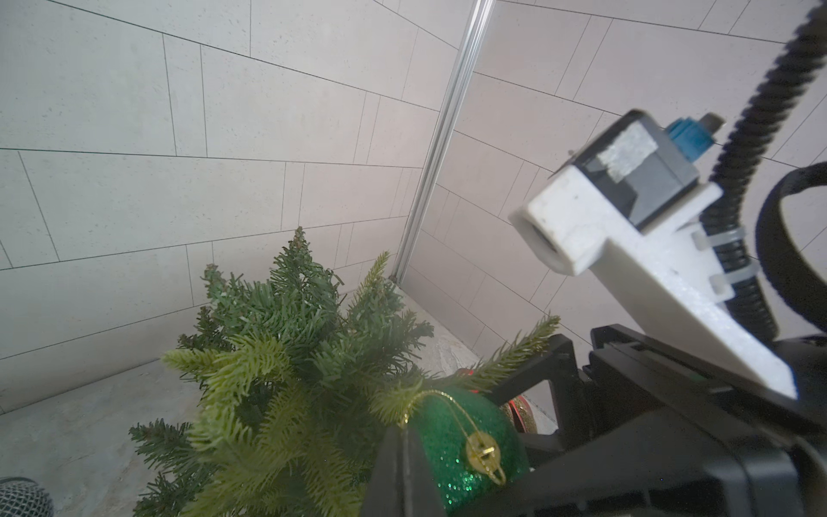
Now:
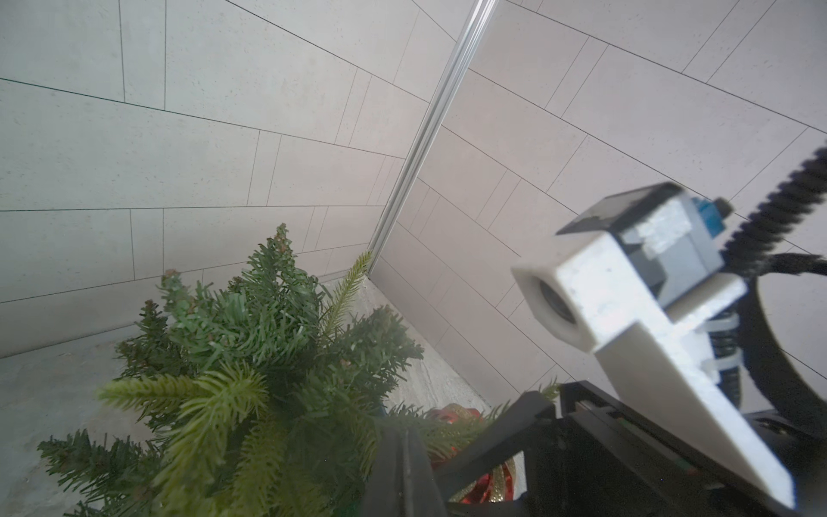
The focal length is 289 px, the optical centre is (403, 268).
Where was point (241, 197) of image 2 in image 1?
[276, 224]
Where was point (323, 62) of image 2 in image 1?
[335, 92]
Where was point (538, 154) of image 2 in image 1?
[553, 141]
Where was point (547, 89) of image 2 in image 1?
[554, 75]
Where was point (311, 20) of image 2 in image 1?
[320, 59]
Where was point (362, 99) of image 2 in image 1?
[373, 119]
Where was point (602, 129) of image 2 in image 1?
[618, 103]
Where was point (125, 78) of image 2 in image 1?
[175, 135]
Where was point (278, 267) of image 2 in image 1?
[297, 262]
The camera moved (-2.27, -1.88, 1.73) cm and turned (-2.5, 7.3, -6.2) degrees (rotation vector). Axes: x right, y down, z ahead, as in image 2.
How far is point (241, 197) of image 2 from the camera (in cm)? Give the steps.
Same point in image 1: (276, 224)
Lens distortion: small
With the camera's turn undone = (276, 224) rotated by (2.5, -7.3, 6.2) degrees = (235, 191)
Disparity in x = 235 - 241 = -6 px, too small to triangulate
Depth by eye ≈ 48.6 cm
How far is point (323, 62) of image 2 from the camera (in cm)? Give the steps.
Same point in image 1: (335, 92)
Lens distortion: small, but non-square pixels can throw off triangulation
Depth by eye ≈ 44.3 cm
